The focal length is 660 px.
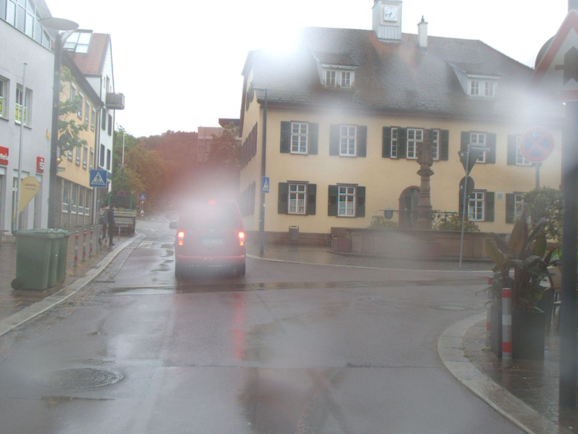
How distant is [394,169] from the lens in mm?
35778

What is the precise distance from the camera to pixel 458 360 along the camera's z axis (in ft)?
23.2

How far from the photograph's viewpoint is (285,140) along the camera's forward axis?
1374 inches

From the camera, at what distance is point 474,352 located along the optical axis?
7420 millimetres

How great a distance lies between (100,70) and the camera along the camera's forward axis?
57.5 meters

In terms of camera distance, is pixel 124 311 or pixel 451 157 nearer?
pixel 124 311

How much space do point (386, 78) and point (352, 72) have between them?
7.81 ft

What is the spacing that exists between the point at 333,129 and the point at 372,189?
12.1 ft

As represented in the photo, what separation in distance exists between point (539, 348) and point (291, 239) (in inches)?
1069

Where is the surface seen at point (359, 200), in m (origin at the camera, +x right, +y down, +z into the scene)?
(3.74, -0.85, 35.43)

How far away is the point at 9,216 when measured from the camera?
27.4m

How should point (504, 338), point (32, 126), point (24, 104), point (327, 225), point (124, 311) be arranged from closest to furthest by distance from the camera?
point (504, 338)
point (124, 311)
point (24, 104)
point (32, 126)
point (327, 225)

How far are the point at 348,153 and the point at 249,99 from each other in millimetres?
9909

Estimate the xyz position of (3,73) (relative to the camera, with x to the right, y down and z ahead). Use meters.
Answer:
(-11.51, -5.51, 26.62)

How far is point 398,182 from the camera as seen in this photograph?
35.8 meters

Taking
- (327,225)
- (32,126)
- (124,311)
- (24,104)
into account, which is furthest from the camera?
(327,225)

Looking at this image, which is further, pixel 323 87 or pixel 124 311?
pixel 323 87

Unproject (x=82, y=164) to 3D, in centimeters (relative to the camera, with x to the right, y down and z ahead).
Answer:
(-1576, -385, 5063)

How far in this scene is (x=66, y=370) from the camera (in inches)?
250

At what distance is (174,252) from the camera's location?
15.4m

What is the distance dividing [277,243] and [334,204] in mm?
3604

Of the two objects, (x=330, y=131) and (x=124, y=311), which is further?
(x=330, y=131)

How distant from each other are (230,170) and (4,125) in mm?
25442
